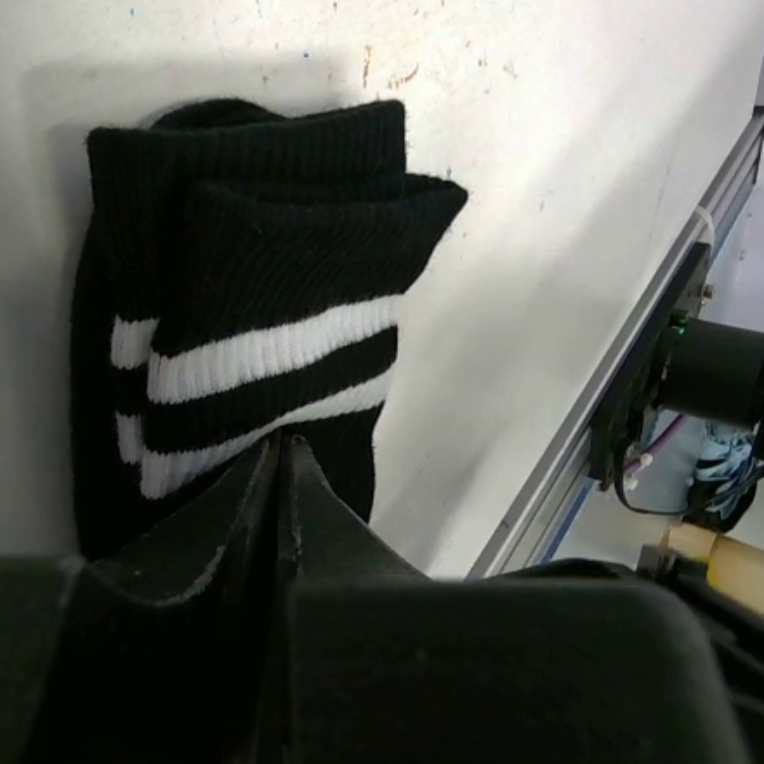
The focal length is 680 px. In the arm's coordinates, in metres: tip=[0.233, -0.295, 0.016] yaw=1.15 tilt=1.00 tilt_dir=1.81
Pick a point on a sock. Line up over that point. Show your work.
Sock: at (275, 337)
Going straight down, the gripper lands at: (244, 435)
Gap right in the image ≈ -0.011 m, after correcting for the viewing angle (in raw pixels, the point is right of the landing spot)
Gap up in the image ≈ 0.029 m
Image right, in the arm's axes = (cos(yaw), sin(yaw)) = (cos(1.15), sin(1.15)) = (0.408, 0.913)
Image up, in the arm's axes = (-sin(yaw), cos(yaw)) = (-0.913, 0.408)
Move = gap right · image right + gap up · image up = -0.011 · (0.408, 0.913) + 0.029 · (-0.913, 0.408) = (-0.031, 0.002) m
Target = tip + move = (0.233, -0.295) + (-0.031, 0.002) = (0.202, -0.293) m
Distance to move = √((-0.031)² + 0.002²) = 0.031 m
Lined up to begin with (within 0.02 m)? 0.031 ≥ 0.02, so no
